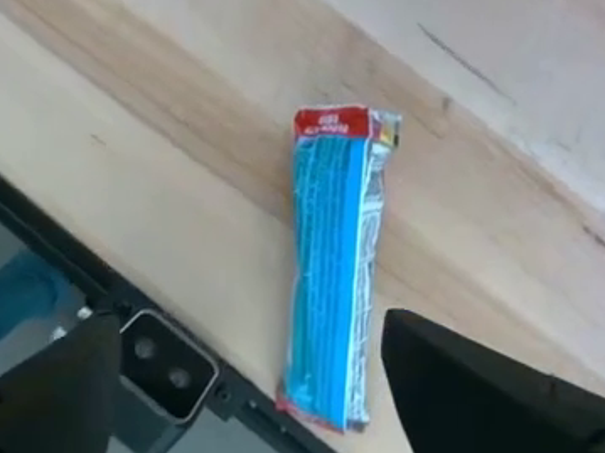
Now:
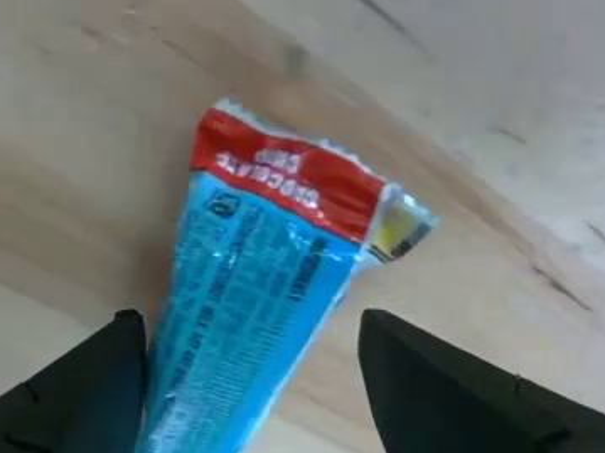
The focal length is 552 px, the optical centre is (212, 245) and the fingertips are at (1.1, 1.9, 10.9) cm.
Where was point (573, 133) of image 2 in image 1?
[598, 145]
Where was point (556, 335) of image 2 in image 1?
[604, 278]
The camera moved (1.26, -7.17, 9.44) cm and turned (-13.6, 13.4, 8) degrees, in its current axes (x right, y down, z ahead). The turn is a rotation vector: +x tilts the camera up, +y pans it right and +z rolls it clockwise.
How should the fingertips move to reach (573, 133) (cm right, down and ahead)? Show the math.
In image 1: (598, 145)
Lens distortion: small
With the camera's turn undone = (598, 145) rotated by (13.6, -13.4, -8) degrees = (427, -21)
Shift in y = -21 - 133 = -154 px
Pixels from centre = -21 - 245 = -266 px
Depth = (focal length · move down - pixels from centre · move ahead) / shift = (552 · (-7.17) - (-266) · 9.44) / (-154) = (-3957.84 - (-2511.04)) / (-154) = -1446.8 / (-154) = 9.4 cm
Right of the camera = (x - centre x) · depth / focal length = (573 - 212) · 9.4 / 552 = 6.1 cm
Down from the camera = (y - centre y) · depth / focal length = (133 - 245) · 9.4 / 552 = -1.9 cm
Offset = (right, down, depth) - fingertips = (6.1, -1.9, 9.4) - (1.1, 1.9, 10.9) = (5.0, -3.8, -1.5) cm
Between the fingers? no
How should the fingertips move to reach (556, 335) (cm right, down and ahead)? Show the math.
In image 1: (604, 278)
Lens distortion: small
With the camera's turn undone = (604, 278) rotated by (13.6, -13.4, -8) degrees = (433, 108)
Shift in y = 108 - 335 = -227 px
Pixels from centre = 108 - 245 = -137 px
Depth = (focal length · move down - pixels from centre · move ahead) / shift = (552 · (-7.17) - (-137) · 9.44) / (-227) = (-3957.84 - (-1293.28)) / (-227) = -2664.56 / (-227) = 11.7 cm
Right of the camera = (x - centre x) · depth / focal length = (556 - 212) · 11.7 / 552 = 7.3 cm
Down from the camera = (y - centre y) · depth / focal length = (335 - 245) · 11.7 / 552 = 1.9 cm
Offset = (right, down, depth) - fingertips = (7.3, 1.9, 11.7) - (1.1, 1.9, 10.9) = (6.2, 0.0, 0.8) cm
Between the fingers? no
